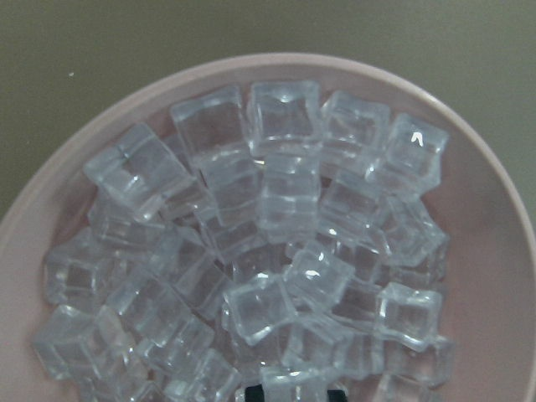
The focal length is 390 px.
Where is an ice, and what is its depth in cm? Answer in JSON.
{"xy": [283, 109], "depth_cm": 13.9}
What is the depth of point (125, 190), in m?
0.128
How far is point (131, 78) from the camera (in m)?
0.203
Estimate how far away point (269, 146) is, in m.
0.143
